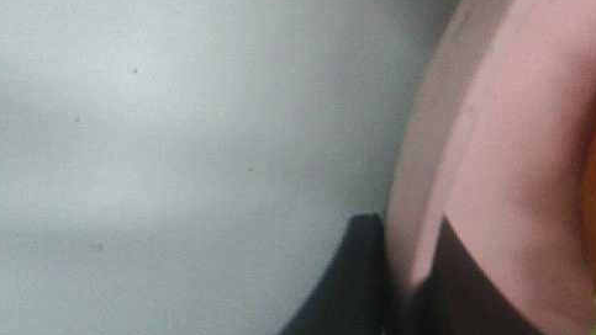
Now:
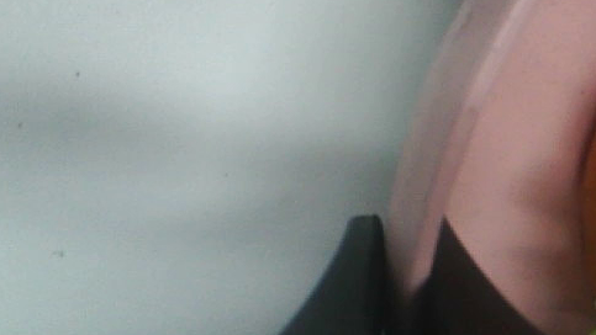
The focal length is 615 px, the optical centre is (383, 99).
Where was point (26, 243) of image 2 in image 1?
[80, 226]
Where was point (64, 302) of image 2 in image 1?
[106, 284]
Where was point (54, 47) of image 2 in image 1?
[128, 35]
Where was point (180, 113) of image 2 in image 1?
[226, 103]
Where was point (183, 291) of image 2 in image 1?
[208, 271]
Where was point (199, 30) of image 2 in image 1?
[250, 25]
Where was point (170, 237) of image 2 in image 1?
[205, 220]
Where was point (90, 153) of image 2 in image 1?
[147, 139]
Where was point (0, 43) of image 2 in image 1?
[81, 29]
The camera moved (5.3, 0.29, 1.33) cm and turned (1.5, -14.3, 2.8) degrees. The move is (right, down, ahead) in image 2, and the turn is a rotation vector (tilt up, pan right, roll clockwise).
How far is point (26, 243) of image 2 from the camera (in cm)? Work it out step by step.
Same point in image 1: (80, 226)
Lens distortion: small
Without the rotation = (80, 226) rotated by (-1.5, 14.3, -2.8) degrees = (258, 242)
Shift in x = 258 - 26 = 232 px
Pixels from centre = 258 - 383 = -125 px
Depth = (focal length × move right - pixels from centre × move ahead) / shift = (615 × 5.3 - (-125) × 1.33) / 232 = (3259.5 - (-166.25)) / 232 = 3425.75 / 232 = 14.8 cm
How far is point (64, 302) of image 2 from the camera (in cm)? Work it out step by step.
Same point in image 1: (106, 284)
Lens distortion: small
Without the rotation = (106, 284) rotated by (-1.5, 14.3, -2.8) degrees = (283, 296)
Shift in x = 283 - 64 = 219 px
Pixels from centre = 283 - 383 = -100 px
Depth = (focal length × move right - pixels from centre × move ahead) / shift = (615 × 5.3 - (-100) × 1.33) / 219 = (3259.5 - (-133)) / 219 = 3392.5 / 219 = 15.5 cm
